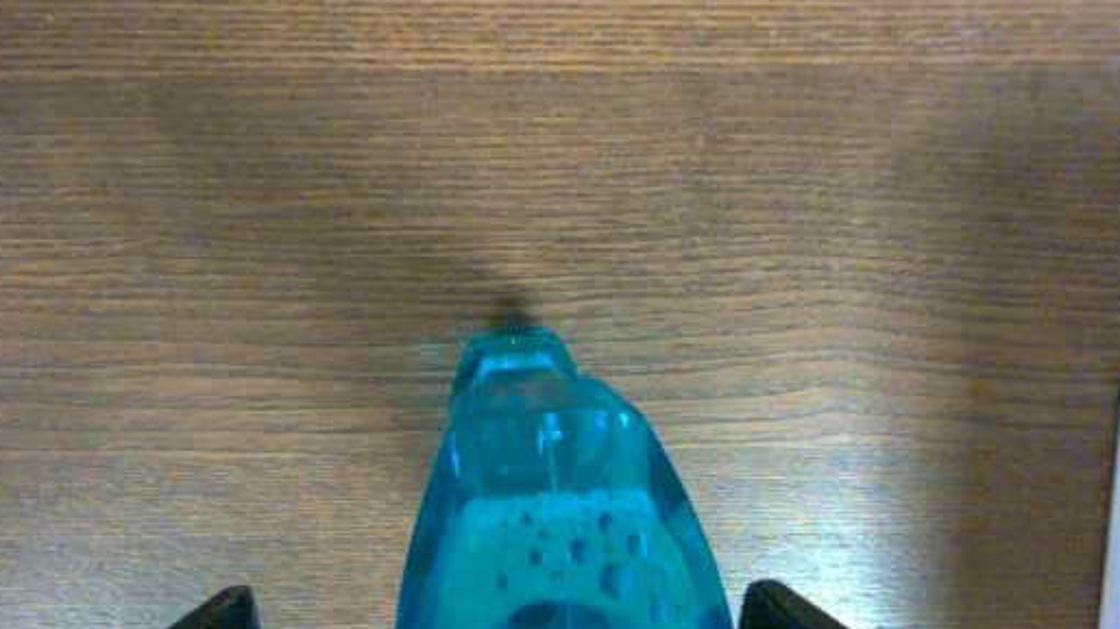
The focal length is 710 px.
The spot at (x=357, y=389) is 0 mm above the table.
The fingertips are 112 mm off the table.
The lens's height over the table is 203 mm.
